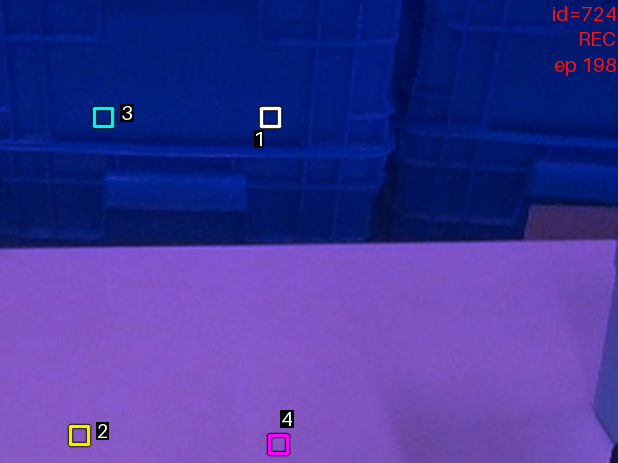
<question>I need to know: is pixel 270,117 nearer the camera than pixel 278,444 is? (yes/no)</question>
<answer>No.</answer>
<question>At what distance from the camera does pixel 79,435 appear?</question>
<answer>Roughly 17.5 inches.</answer>
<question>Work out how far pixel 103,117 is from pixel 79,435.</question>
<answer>Roughly 10.0 inches.</answer>
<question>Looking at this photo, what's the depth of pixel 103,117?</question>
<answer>Roughly 24.1 inches.</answer>
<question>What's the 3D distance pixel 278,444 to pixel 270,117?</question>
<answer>Roughly 10.2 inches.</answer>
